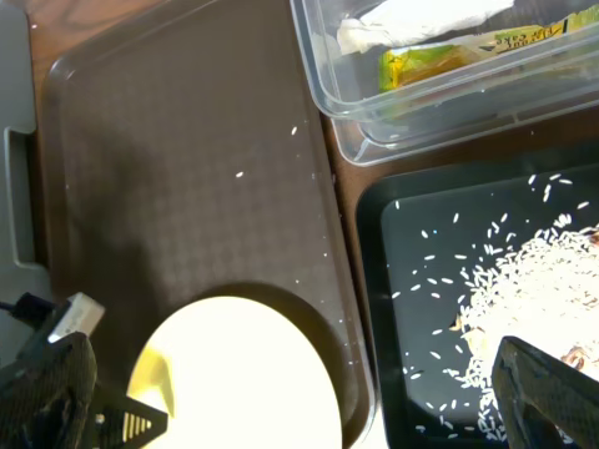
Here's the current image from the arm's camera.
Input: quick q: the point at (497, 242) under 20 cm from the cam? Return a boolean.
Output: false
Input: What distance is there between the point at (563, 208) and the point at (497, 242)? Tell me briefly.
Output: About 4 cm.
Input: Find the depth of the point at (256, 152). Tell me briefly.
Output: 34 cm, roughly.
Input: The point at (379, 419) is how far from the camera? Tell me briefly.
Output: About 28 cm.
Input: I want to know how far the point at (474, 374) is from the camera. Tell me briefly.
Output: Looks like 27 cm.
